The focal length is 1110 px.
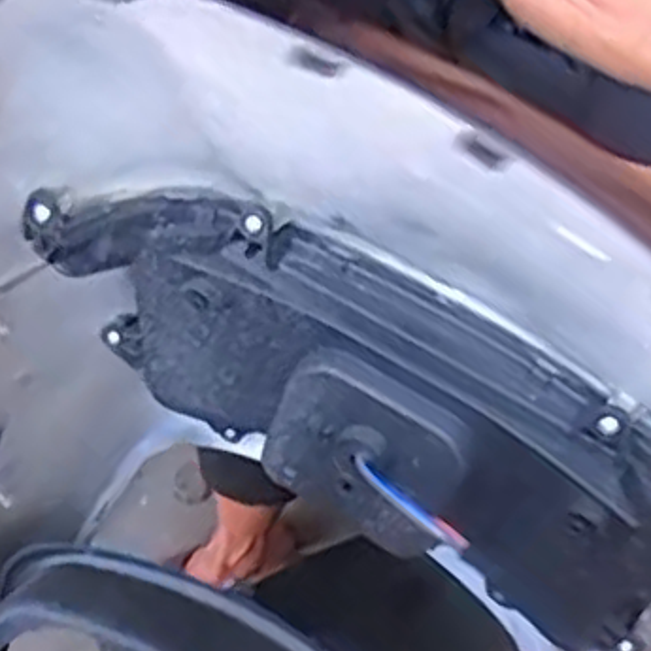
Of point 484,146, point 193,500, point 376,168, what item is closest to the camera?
point 484,146

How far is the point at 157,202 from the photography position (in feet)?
1.82

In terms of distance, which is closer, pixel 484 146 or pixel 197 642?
pixel 484 146

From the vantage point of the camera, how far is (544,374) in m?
0.54

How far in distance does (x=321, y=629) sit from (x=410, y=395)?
294 millimetres

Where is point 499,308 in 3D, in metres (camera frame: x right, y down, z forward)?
(0.081, -0.007, 0.535)

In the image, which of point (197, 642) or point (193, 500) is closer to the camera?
point (197, 642)

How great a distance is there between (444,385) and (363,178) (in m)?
0.13

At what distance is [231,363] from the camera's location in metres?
0.62

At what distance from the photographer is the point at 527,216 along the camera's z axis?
0.40 metres

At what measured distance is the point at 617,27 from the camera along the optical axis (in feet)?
1.15

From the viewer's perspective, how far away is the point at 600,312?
1.436 ft

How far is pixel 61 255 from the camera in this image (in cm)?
53.6

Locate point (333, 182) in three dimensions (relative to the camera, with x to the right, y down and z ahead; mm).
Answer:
(3, -61, 494)

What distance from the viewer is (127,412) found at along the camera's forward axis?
2.357ft

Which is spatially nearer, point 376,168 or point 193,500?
point 376,168

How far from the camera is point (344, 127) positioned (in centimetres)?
42.0

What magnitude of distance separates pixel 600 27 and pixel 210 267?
26.7 cm

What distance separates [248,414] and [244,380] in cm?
3.5

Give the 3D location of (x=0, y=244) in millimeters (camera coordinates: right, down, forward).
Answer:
(-151, -38, 514)

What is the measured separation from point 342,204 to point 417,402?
10.9cm

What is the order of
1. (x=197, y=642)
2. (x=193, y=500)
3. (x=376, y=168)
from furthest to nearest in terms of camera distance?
(x=193, y=500)
(x=197, y=642)
(x=376, y=168)

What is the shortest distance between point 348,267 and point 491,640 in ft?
1.27
